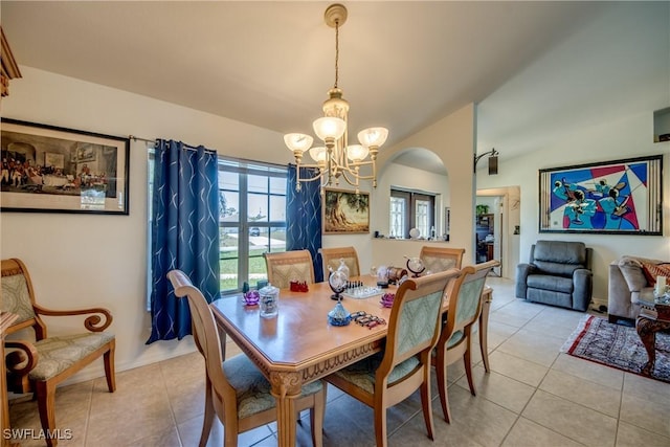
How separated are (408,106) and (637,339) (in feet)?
11.6

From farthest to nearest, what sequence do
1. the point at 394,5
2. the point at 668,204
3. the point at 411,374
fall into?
the point at 668,204 > the point at 394,5 > the point at 411,374

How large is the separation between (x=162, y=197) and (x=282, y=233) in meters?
1.34

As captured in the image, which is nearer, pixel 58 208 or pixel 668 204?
pixel 58 208

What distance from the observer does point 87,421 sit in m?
1.72

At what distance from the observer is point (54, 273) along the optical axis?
80.3 inches

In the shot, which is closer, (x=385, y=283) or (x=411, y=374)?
(x=411, y=374)

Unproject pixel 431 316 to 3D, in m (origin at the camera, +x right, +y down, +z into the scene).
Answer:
(0.55, 0.53, 1.51)

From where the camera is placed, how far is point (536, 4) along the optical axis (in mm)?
1898

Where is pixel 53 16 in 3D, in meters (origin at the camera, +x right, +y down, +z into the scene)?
(-1.67, -1.23, 1.57)

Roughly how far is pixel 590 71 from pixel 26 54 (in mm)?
4901

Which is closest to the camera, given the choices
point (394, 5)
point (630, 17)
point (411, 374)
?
point (411, 374)

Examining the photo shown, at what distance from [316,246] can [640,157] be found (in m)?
4.78

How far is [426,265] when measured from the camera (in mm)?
2844

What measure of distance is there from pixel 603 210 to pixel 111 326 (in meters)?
6.44

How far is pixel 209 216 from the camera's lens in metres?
2.58

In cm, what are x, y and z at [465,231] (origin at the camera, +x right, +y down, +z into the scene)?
(157, 10, 318)

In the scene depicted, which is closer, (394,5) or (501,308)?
(394,5)

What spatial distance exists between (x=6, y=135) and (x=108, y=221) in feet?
2.67

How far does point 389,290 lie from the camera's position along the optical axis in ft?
7.18

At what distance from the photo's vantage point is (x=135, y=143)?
232 cm

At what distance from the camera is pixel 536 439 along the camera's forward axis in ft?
5.23

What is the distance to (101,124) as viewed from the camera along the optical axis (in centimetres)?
218
